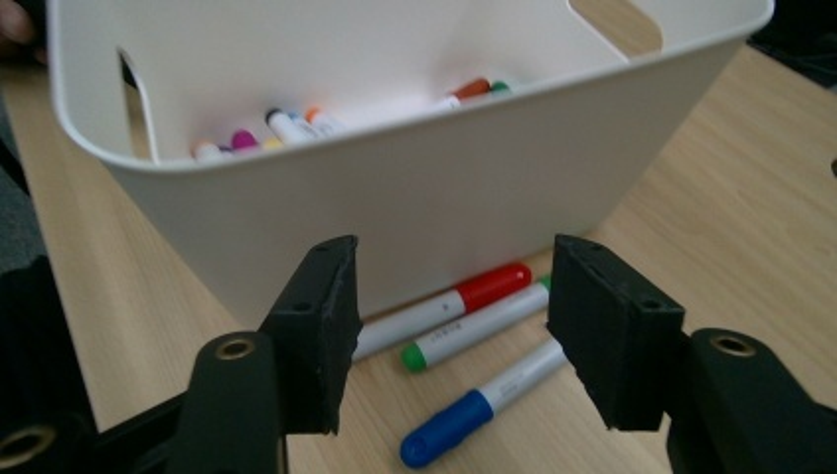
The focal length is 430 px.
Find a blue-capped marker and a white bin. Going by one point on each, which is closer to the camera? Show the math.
Blue-capped marker: at (445, 429), depth ≈ 19.8 cm
White bin: at (455, 186), depth ≈ 15.5 cm
Compare the depths: 15.5 < 19.8
Answer: white bin
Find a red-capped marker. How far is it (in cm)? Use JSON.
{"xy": [492, 285], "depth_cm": 24.0}
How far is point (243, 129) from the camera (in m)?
0.288
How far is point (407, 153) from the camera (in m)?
0.128
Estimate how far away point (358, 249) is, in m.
0.166
